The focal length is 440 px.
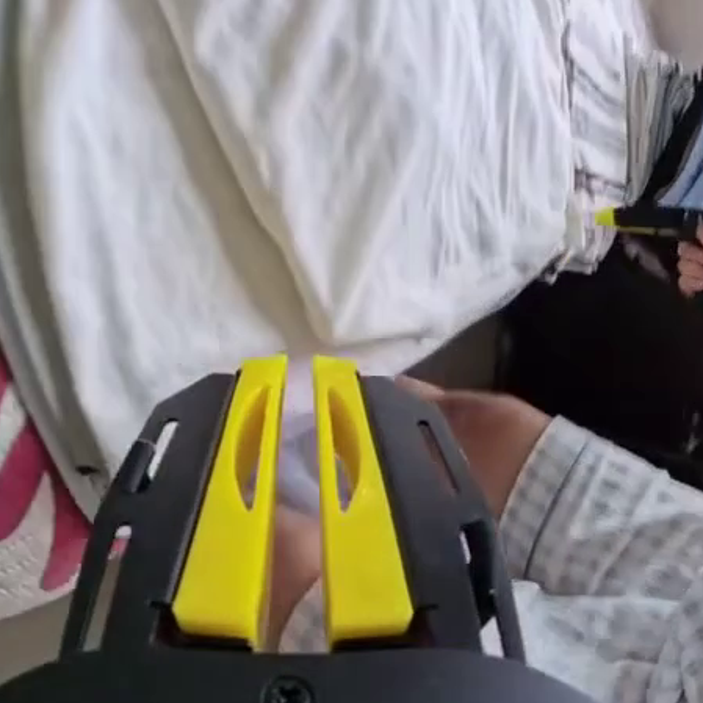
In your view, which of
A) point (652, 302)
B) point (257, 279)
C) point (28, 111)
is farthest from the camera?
point (652, 302)

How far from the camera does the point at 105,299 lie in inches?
5.93

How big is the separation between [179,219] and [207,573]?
14.5cm

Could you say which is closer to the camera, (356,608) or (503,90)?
(356,608)

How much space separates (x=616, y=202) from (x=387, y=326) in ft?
1.853

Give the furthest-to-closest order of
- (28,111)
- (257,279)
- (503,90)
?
(503,90), (257,279), (28,111)

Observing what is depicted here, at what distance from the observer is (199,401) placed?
99 mm

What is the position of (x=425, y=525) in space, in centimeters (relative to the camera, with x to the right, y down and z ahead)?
(1.4, 3.1, 7.6)

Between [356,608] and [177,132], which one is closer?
[356,608]

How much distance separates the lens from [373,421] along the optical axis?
0.325ft

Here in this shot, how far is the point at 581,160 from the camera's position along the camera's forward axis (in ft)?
1.576

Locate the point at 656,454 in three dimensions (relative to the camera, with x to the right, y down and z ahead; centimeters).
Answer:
(81.8, 26.7, 100.2)

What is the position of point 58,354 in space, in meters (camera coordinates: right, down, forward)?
(-0.111, 0.001, 0.143)

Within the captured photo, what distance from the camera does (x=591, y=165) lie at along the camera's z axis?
0.506m

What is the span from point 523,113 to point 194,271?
1.164 feet

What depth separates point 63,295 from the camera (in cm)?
13.9

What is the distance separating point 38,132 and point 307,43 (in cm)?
13.6

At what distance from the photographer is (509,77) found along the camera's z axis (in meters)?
0.340

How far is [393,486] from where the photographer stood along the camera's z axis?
3.31 inches

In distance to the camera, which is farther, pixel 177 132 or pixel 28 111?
pixel 177 132

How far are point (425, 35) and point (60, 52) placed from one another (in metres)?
0.223

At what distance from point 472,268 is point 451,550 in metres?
0.298

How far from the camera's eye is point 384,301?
26.9 centimetres
